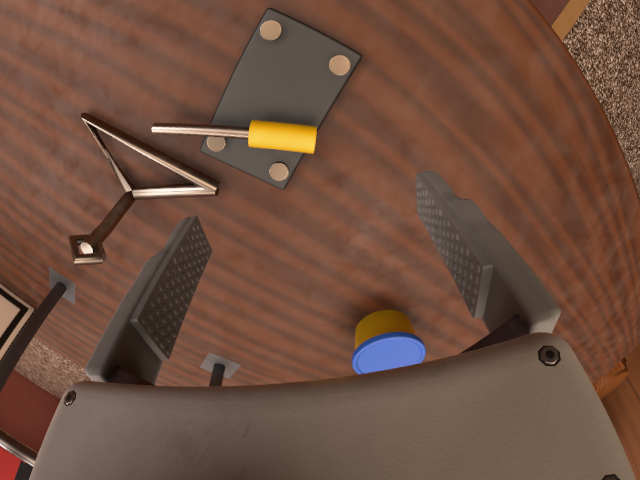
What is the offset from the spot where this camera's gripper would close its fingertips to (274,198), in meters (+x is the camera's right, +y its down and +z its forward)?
(-0.043, -0.033, 0.188)

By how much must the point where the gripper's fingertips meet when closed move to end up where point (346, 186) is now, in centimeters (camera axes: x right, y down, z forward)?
(3.5, -4.5, 18.3)

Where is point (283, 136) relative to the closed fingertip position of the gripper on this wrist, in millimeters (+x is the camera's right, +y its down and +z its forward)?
(-26, -79, 119)

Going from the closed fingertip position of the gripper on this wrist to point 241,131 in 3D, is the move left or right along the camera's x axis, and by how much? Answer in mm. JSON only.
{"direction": "left", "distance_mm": 65}

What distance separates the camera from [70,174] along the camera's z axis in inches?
11.91

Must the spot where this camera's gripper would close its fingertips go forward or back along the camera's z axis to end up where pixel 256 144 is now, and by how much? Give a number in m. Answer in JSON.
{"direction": "forward", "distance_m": 0.124}

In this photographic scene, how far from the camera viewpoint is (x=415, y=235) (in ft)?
1.194

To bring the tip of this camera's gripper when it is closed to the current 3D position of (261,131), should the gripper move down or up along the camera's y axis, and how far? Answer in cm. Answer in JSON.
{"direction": "up", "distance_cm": 8.4}

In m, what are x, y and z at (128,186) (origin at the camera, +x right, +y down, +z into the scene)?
(-0.218, -0.061, 0.305)

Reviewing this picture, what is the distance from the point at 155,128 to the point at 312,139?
0.503 feet

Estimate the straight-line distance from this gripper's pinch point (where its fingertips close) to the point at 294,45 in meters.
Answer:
0.189

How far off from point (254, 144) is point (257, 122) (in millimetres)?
20

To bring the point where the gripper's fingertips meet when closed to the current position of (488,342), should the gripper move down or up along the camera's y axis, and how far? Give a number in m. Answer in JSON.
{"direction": "down", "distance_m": 0.035}

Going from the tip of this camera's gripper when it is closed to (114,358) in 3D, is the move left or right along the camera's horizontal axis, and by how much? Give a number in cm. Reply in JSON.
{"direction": "left", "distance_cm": 5.5}

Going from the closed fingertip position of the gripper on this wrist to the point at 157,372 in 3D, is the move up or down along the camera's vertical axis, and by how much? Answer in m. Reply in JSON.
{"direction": "down", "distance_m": 0.059}

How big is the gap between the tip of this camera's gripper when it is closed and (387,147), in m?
0.195

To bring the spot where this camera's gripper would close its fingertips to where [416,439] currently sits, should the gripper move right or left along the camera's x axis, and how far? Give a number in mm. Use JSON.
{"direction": "right", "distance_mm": 19}

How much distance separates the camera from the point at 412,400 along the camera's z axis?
0.131 ft

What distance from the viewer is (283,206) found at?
340mm
